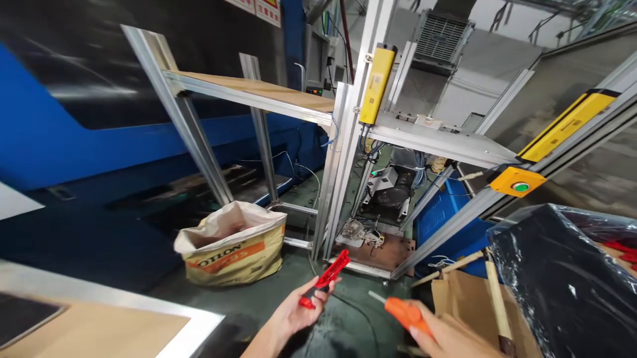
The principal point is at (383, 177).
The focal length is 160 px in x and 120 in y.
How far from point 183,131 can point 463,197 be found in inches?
53.12

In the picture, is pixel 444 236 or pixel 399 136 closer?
pixel 399 136

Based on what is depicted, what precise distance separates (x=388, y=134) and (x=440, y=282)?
2.989 feet

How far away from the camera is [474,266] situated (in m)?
0.861

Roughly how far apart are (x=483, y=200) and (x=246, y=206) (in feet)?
3.612

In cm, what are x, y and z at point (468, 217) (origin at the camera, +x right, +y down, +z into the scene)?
(28.5, 17.8, 54.3)

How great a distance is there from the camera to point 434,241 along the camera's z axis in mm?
695

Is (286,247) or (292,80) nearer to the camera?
(292,80)

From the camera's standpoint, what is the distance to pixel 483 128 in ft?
2.443

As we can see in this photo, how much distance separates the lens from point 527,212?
1.893 feet

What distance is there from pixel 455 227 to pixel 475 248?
547 millimetres

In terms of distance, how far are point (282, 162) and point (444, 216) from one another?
152.8cm

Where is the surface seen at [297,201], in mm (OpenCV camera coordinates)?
(-864, 322, 1640)

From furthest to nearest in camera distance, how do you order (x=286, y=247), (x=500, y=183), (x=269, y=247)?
(x=286, y=247) > (x=269, y=247) > (x=500, y=183)

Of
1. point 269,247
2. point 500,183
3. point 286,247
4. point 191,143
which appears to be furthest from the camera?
point 286,247

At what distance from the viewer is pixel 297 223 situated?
1.509 m

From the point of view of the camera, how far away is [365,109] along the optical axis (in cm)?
35.5

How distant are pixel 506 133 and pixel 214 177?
1532 millimetres

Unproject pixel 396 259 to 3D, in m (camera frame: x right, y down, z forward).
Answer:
(0.092, 0.750, 1.124)

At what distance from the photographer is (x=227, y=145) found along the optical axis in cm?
108.1

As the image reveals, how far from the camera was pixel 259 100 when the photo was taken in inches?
17.16

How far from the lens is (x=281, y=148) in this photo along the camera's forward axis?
129.6 cm

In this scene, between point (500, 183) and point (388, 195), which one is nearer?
point (500, 183)
